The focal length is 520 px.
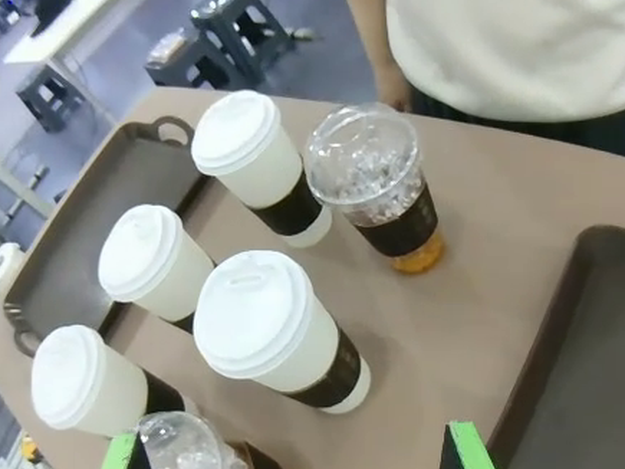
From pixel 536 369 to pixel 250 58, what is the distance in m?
2.255

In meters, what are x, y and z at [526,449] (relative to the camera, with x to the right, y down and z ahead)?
(0.165, 0.165, 0.355)

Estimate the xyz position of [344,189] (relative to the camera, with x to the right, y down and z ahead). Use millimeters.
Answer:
(22, -33, 372)

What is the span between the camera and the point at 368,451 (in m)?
0.413

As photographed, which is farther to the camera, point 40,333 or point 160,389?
point 40,333

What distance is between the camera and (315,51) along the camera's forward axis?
2.422 metres

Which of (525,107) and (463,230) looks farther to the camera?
(525,107)

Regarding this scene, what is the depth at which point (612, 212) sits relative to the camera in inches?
16.94

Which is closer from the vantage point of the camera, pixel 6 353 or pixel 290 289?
pixel 290 289

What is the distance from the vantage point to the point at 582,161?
0.474 metres

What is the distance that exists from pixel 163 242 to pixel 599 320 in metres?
0.367

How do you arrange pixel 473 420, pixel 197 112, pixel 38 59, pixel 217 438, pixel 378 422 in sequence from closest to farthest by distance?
1. pixel 217 438
2. pixel 473 420
3. pixel 378 422
4. pixel 197 112
5. pixel 38 59

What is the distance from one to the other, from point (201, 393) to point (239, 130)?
0.890ft

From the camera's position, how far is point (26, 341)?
26.59 inches

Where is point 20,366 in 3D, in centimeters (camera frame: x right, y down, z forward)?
(-45.0, 19.0, 69.4)

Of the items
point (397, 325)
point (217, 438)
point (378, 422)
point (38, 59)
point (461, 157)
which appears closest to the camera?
point (217, 438)

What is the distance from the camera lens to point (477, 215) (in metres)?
0.495

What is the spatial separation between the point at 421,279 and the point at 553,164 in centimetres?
18.3

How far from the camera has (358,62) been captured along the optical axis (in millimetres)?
2236

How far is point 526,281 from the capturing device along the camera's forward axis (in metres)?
0.435

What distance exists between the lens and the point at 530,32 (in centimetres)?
47.5

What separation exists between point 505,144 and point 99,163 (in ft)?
2.139

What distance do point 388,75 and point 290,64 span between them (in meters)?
1.799
